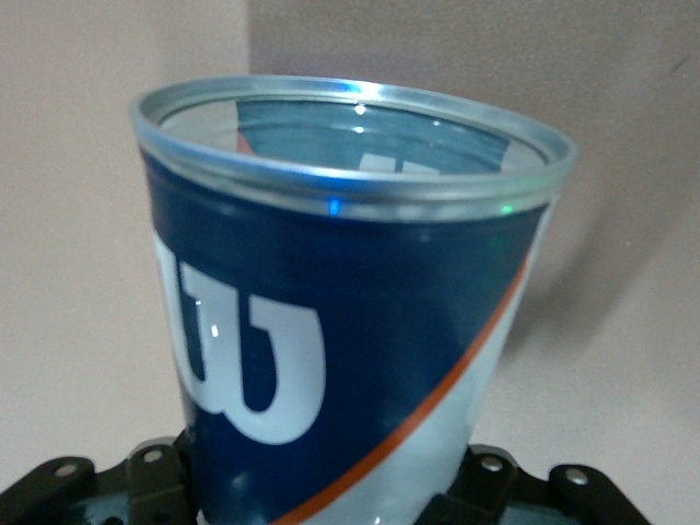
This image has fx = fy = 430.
**Question:** point [257, 394] vs point [360, 112], which is further away
**Answer:** Between point [257, 394] and point [360, 112], the greater distance from the camera belongs to point [360, 112].

**Question:** From where this photo was taken, how far away is the can at [350, 317]?
**Answer:** Relative to the camera, the can at [350, 317] sits at a depth of 7.3cm.

**Question:** From this vantage point, how far off is point [351, 234]?
**Answer:** The range from the camera to point [351, 234] is 6.9cm.

**Question:** How far is point [633, 16] from me, looking through this camera?
**Answer:** From the viewpoint of this photo, point [633, 16] is 9.4cm away.

**Question:** what depth is point [593, 21] at
**Answer:** Point [593, 21] sits 9.5cm from the camera.

**Question:** Is point [133, 149] more than 20cm from where the picture was taken?
**Answer:** No

